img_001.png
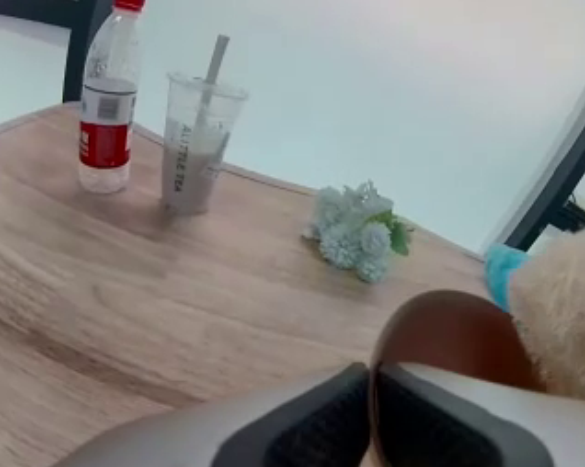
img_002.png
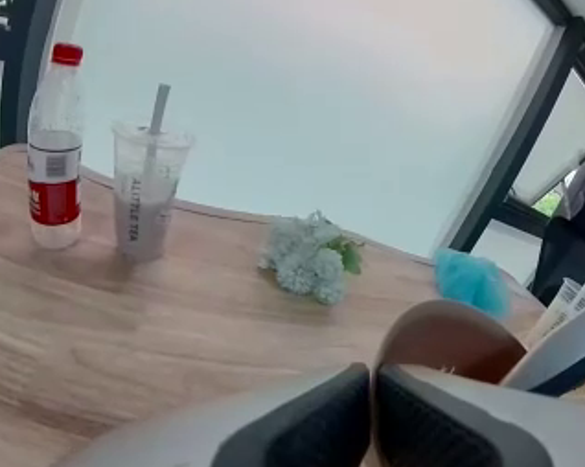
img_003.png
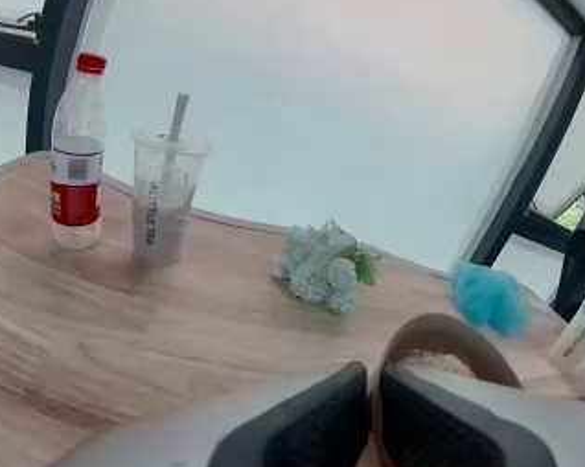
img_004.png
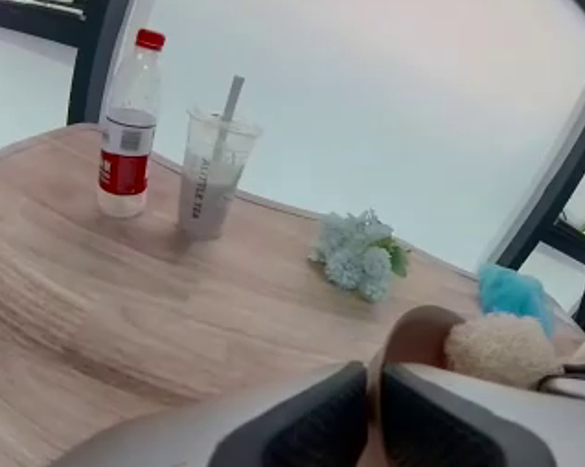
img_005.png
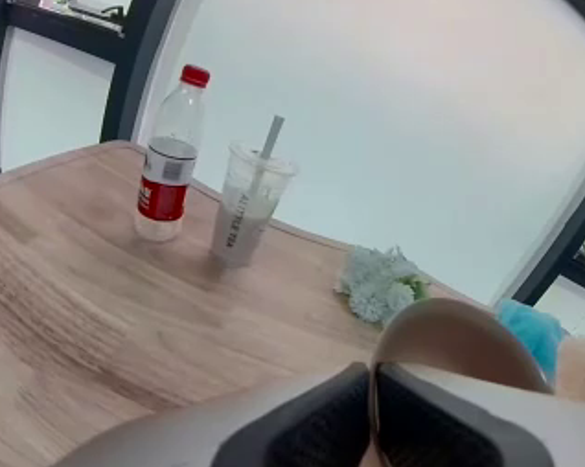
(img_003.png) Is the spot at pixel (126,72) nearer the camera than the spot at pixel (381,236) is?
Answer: yes
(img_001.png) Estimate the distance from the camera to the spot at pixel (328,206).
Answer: Its depth is about 14.3 inches.
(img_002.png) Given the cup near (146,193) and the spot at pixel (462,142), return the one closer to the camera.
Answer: The cup near (146,193) is nearer.
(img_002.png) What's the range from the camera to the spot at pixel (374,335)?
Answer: 14.0 inches from the camera.
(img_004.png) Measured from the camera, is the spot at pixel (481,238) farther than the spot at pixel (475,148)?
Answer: yes
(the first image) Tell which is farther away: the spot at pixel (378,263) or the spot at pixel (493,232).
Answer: The spot at pixel (493,232) lies farther out.
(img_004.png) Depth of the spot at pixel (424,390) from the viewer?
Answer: It's 2.8 inches away.
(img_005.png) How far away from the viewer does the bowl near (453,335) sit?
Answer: Estimated at 4.7 inches.
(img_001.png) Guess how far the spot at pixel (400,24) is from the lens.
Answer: Roughly 23.5 inches from the viewpoint.
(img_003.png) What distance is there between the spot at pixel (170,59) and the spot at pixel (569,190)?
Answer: Roughly 78.3 inches in a straight line.
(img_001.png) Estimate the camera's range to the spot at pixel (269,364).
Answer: Somewhere near 8.9 inches.
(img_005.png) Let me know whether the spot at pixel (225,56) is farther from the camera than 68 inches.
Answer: no
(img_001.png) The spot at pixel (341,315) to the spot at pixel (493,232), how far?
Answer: My estimate is 39.3 inches.
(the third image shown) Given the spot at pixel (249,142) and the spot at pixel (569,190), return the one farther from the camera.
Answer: The spot at pixel (569,190) is more distant.
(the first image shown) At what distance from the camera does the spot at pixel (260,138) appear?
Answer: Somewhere near 32.5 inches.
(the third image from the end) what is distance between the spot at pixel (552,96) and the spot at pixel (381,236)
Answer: Just about 35.4 inches.
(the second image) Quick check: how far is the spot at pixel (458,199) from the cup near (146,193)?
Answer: It comes to 43.8 inches.
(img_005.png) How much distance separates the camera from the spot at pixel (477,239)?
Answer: It's roughly 34.2 inches from the lens.
